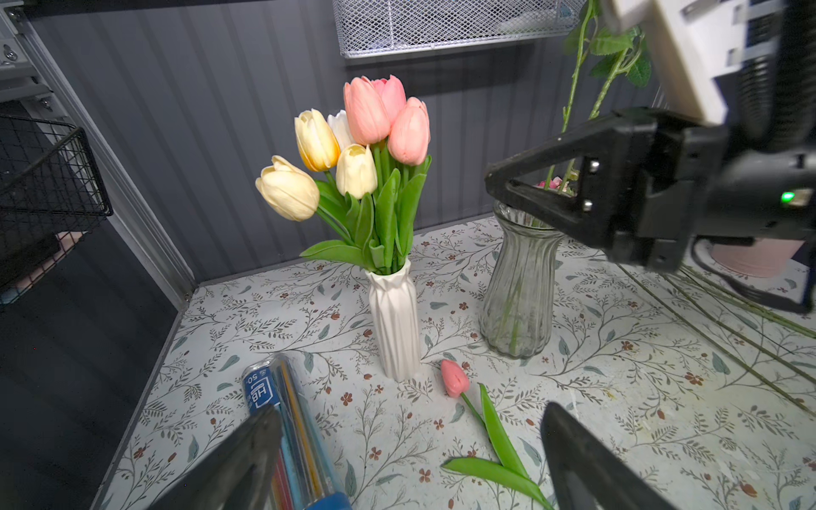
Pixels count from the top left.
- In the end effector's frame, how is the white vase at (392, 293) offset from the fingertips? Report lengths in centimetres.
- Using the gripper's own axes, the move from the fingertips to the white vase at (392, 293) is 1.7 centimetres to the left, 8.9 centimetres down and 20.1 centimetres forward.
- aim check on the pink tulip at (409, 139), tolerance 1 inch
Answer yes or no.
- no
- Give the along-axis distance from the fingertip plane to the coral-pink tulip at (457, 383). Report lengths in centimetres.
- That'd be 19.4 centimetres.
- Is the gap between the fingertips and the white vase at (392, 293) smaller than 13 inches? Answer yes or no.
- yes
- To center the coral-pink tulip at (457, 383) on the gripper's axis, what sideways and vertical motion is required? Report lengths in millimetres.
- It's 63 millimetres to the right and 214 millimetres down.
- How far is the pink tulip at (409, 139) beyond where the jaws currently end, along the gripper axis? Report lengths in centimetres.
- 17.2 centimetres forward.
